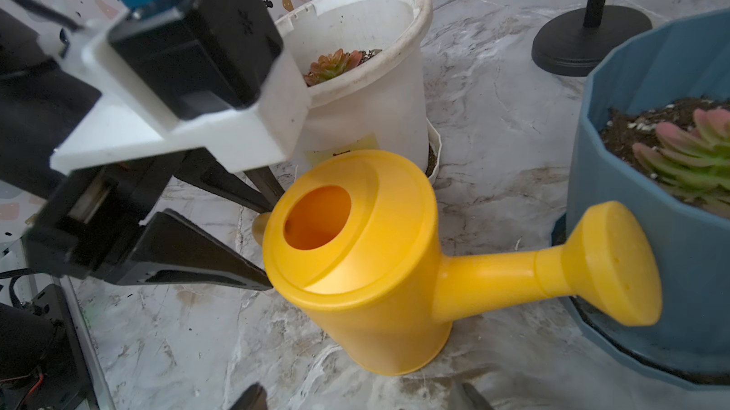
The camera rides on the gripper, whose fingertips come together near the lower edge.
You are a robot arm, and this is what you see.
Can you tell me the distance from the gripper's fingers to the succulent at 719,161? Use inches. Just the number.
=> 7.3
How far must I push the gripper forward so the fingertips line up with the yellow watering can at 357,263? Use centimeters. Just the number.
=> 5.1
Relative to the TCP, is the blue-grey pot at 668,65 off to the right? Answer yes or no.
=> Yes
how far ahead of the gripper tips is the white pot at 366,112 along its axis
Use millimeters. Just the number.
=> 166
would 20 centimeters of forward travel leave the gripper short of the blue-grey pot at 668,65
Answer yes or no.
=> No
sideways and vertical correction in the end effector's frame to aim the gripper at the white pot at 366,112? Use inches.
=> right by 0.1, then up by 2.3
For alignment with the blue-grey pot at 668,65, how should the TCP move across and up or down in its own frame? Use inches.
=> right by 6.6, then up by 3.4
